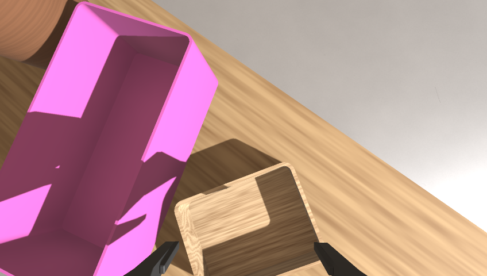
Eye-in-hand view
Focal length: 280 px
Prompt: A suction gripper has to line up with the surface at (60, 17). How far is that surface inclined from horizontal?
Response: ~83 degrees

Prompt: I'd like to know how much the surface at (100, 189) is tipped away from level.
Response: ~0 degrees

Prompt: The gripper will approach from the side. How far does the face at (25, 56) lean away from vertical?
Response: ~7 degrees

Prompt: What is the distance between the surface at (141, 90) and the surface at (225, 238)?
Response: ~135 mm

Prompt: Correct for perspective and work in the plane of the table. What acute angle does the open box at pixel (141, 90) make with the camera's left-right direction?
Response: ~69 degrees

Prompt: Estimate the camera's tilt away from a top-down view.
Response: ~11 degrees

